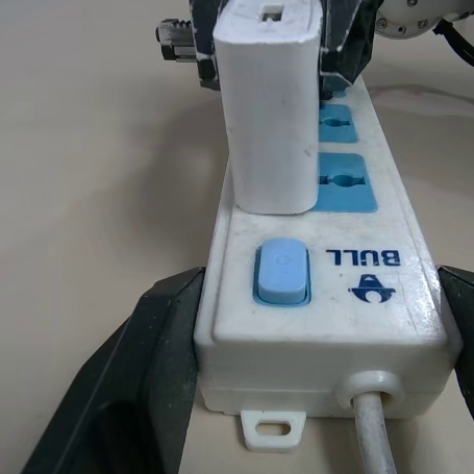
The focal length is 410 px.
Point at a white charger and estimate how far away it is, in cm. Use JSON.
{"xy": [269, 104], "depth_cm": 8.8}
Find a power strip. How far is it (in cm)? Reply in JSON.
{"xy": [365, 287], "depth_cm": 9.6}
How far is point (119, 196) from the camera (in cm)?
16.6
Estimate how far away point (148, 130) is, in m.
0.21
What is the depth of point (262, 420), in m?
0.10
